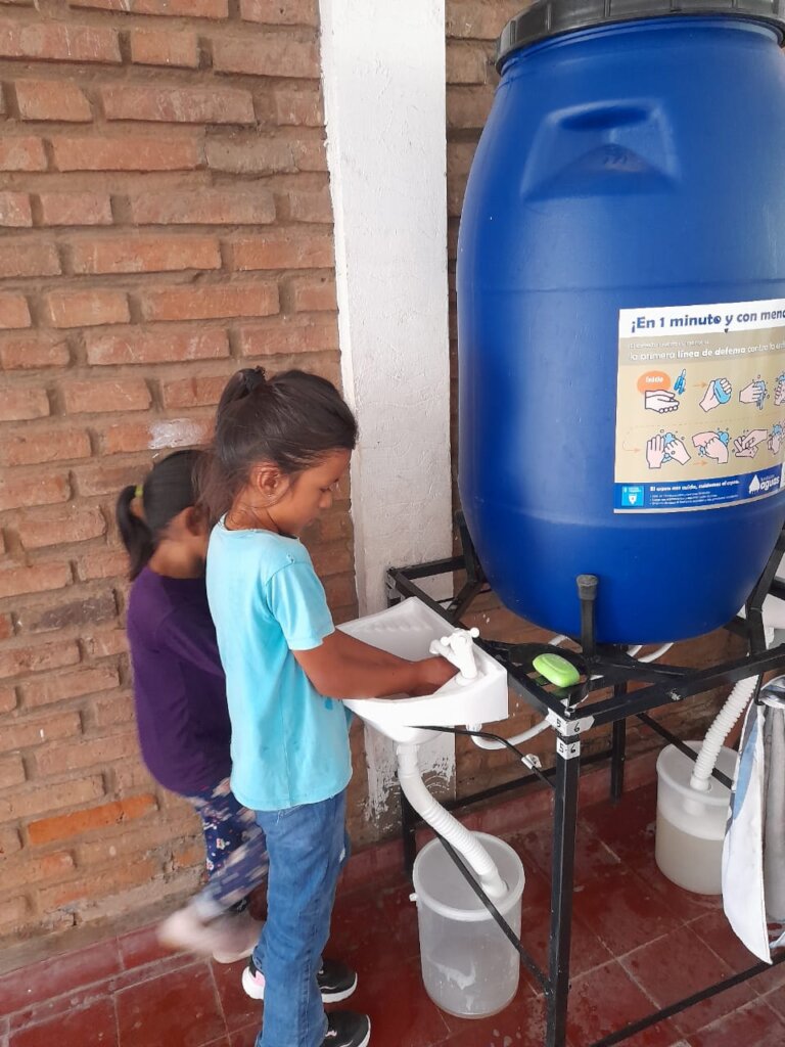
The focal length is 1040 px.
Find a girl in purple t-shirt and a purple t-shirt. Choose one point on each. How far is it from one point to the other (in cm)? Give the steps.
Girl in purple t-shirt: at (187, 701), depth ≈ 186.2 cm
Purple t-shirt: at (178, 683), depth ≈ 184.8 cm
Gap across the image ≈ 3.9 cm
Depth gap = 186.2 - 184.8 = 1.4 cm
Total distance = √(gap across the image² + depth gap²) = √(3.9² + 1.4²) = 4.1 cm
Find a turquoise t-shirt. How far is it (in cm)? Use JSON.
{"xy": [270, 671], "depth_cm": 164.5}
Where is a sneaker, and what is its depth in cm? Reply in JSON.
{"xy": [325, 979], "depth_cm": 205.2}
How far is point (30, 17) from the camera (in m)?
1.705
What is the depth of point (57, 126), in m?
1.764
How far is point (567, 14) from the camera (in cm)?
152.2
